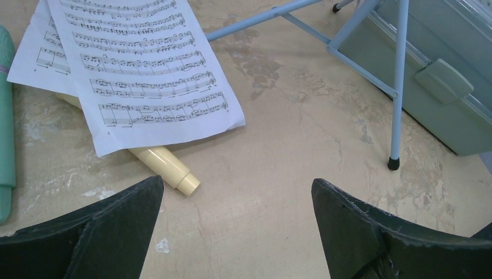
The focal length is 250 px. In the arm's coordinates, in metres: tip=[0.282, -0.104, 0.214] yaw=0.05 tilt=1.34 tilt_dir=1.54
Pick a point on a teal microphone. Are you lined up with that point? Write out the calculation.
Teal microphone: pixel (6, 113)
Going straight down, the gripper lands at: (188, 230)
Error right in the picture ≈ -0.217 m
Error up in the picture ≈ 0.107 m
Picture right, in the arm's axes = (cos(yaw), sin(yaw)) = (cos(0.05), sin(0.05)) = (0.999, 0.050)
Picture up, in the arm's axes = (-sin(yaw), cos(yaw)) = (-0.050, 0.999)
Move = error right * picture right + error up * picture up = -0.217 * (0.999, 0.050) + 0.107 * (-0.050, 0.999) = (-0.222, 0.096) m
New position = tip + move = (0.282, -0.104) + (-0.222, 0.096) = (0.060, -0.008) m
Length of the move = sqrt((-0.222)^2 + 0.096^2) = 0.242 m
Lined up (within 0.02 m)? 0.242 >= 0.02, so no
